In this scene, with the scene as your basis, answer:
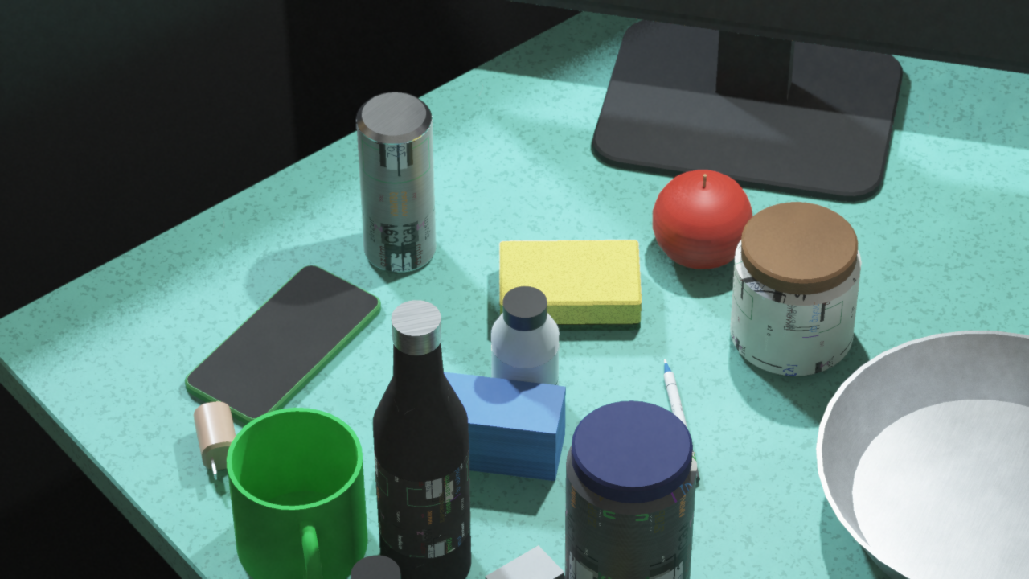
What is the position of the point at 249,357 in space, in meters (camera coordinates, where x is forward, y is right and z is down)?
(2.031, -0.186, 0.048)

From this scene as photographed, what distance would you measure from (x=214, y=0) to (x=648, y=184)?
36.4 centimetres

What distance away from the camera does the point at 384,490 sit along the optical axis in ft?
6.01

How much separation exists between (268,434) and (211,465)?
0.255 ft

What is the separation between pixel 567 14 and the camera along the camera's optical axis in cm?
251.7

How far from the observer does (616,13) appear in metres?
2.18

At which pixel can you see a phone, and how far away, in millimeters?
(284, 343), 2040 millimeters

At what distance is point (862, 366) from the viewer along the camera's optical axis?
1972mm

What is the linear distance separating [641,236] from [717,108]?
14.4 centimetres

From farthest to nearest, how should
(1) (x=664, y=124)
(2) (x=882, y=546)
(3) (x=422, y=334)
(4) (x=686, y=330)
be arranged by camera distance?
(1) (x=664, y=124) > (4) (x=686, y=330) > (2) (x=882, y=546) > (3) (x=422, y=334)

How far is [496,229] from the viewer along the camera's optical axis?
2132mm

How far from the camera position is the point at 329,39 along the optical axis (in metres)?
2.33

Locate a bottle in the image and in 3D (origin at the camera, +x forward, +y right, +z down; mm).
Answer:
(525, 338), at (1941, 7, 33)

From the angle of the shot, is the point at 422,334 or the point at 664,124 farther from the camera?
the point at 664,124

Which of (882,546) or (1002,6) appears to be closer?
(882,546)

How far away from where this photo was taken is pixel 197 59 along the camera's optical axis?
224.5cm

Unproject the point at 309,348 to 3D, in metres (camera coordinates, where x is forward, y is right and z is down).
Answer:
(2.036, -0.144, 0.042)

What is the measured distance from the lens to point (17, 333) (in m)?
2.06

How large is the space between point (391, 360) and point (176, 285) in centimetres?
17.5
